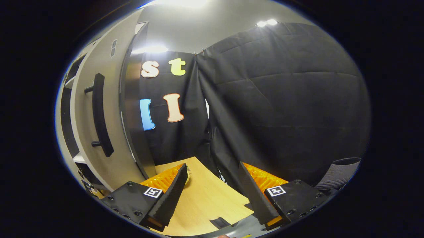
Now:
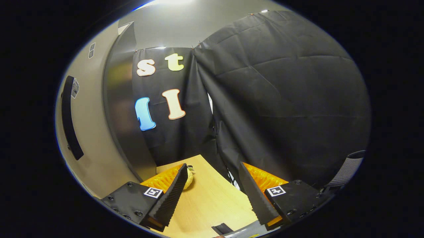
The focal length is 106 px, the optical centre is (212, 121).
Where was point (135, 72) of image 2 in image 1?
[140, 73]
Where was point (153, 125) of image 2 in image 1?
[153, 126]
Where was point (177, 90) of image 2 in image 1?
[178, 95]
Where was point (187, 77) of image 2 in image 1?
[188, 82]
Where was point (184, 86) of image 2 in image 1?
[184, 91]
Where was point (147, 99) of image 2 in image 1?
[148, 100]
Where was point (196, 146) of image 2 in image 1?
[191, 149]
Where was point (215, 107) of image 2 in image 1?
[212, 114]
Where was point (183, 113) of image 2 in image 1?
[182, 117]
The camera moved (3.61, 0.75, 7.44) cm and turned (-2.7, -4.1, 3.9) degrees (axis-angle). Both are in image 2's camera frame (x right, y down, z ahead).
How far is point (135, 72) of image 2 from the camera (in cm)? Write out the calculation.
In image 1: (140, 73)
Lens distortion: too large to triangulate
Depth ≈ 68.9 cm
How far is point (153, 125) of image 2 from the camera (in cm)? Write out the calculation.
In image 1: (153, 126)
Lens distortion: too large to triangulate
Depth ≈ 79.6 cm
